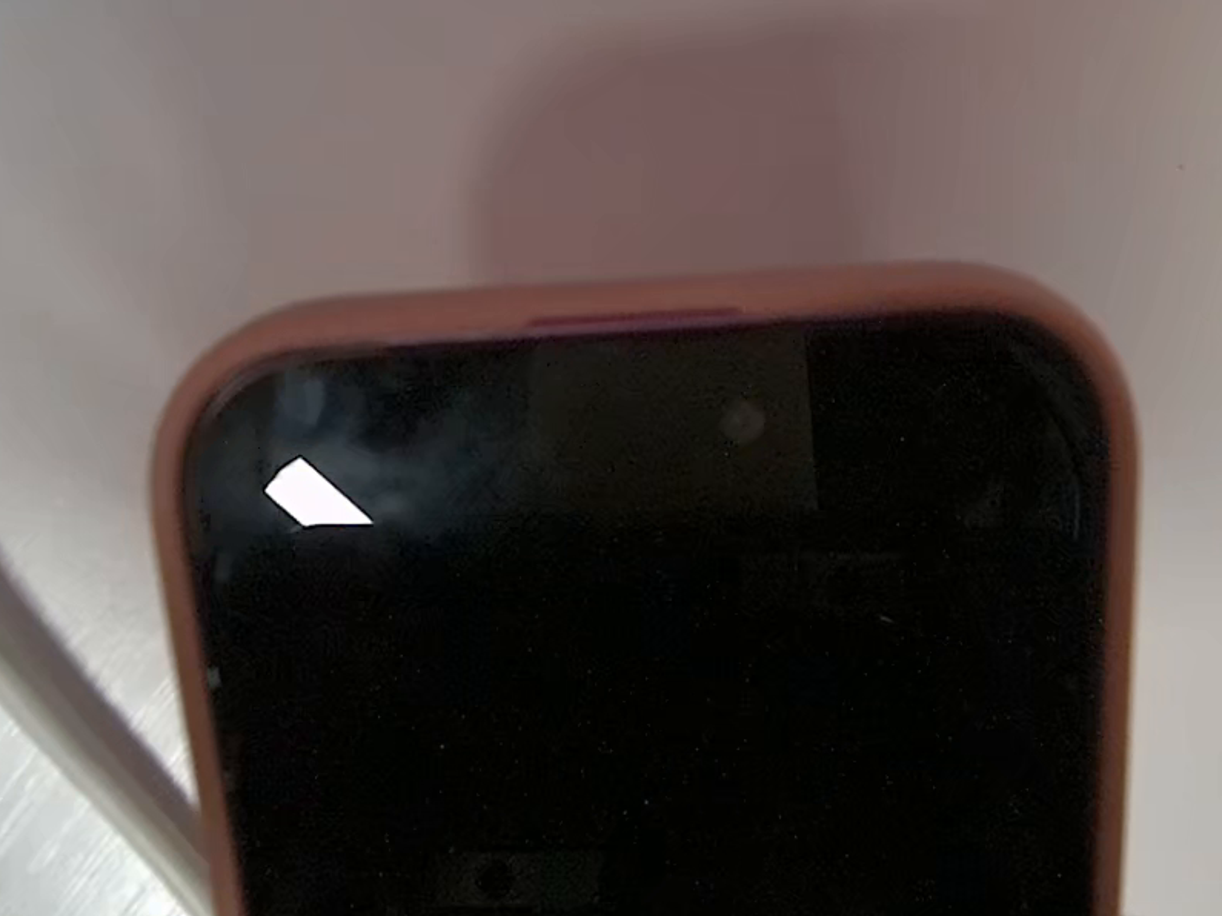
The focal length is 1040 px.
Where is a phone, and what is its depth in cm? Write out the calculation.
Position in the image: (654, 580)
Edge pixels: (200, 793), (1121, 793)
Size in the image = 1121 - 200 = 921 px
Actual size ≈ 7.0 cm
Distance from the camera = focal length * actual size / size in the image = 1040 * 7.0 / 921 = 7.9 cm
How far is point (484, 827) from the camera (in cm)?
7.8
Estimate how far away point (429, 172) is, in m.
0.122
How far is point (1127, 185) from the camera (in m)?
0.144
